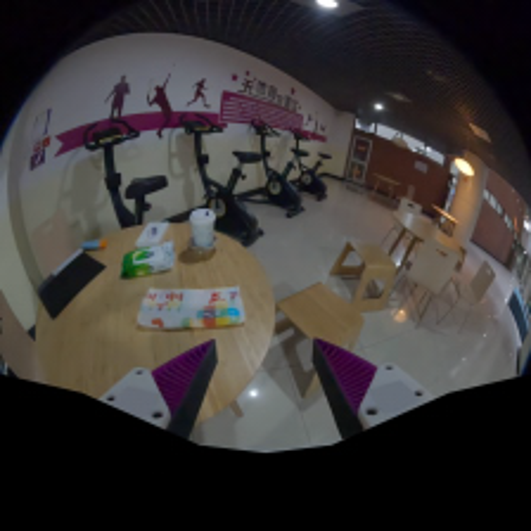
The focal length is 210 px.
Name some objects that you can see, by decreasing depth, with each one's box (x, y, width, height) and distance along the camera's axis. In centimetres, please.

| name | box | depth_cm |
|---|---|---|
| black exercise bike | [292, 130, 35, 71] | 433.6 |
| black exercise bike | [239, 121, 64, 97] | 336.2 |
| beige chair | [379, 197, 43, 50] | 249.0 |
| black exercise bike | [180, 114, 83, 133] | 231.5 |
| round wooden table | [389, 211, 76, 59] | 156.3 |
| wooden stool | [330, 242, 66, 71] | 152.2 |
| beige chair | [403, 239, 57, 86] | 135.1 |
| black exercise bike | [83, 119, 85, 109] | 135.0 |
| wooden stool | [275, 282, 88, 114] | 104.4 |
| round wooden table | [36, 223, 239, 197] | 71.3 |
| white paper cup | [190, 209, 26, 40] | 65.9 |
| green wipes package | [121, 242, 54, 35] | 62.4 |

